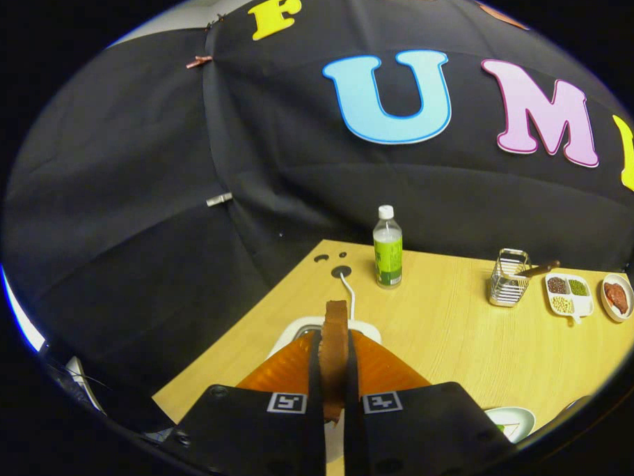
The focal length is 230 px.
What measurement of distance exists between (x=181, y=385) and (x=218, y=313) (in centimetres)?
45.6

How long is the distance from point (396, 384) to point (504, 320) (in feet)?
1.460

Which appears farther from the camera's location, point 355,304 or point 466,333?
point 355,304

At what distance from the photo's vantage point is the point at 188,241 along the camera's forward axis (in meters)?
0.697

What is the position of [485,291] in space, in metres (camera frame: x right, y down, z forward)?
(0.385, 0.140, 0.406)

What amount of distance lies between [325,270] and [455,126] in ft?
1.814

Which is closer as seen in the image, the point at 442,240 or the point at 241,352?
the point at 241,352

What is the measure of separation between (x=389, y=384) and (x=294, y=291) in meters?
0.512

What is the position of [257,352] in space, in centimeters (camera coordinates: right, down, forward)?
(-12.9, 26.8, 40.6)

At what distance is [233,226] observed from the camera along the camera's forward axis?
84.0 centimetres

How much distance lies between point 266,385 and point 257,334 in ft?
1.408

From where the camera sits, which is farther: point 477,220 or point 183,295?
point 183,295

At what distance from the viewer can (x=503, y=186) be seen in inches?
16.22

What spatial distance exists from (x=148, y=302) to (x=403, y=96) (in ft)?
3.261

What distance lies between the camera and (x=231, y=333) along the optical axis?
46.4 cm

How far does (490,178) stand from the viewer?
1.384ft

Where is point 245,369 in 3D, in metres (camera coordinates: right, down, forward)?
(-0.150, 0.295, 0.367)

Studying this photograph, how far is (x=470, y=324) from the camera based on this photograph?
0.347m

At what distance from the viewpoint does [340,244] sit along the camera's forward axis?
2.419ft

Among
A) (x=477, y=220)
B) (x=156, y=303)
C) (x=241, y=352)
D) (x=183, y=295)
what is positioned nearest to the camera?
(x=241, y=352)

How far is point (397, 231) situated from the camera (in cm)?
45.2

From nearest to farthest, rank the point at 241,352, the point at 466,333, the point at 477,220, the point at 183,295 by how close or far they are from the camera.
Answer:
the point at 466,333
the point at 241,352
the point at 477,220
the point at 183,295

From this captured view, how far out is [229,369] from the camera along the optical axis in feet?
1.206
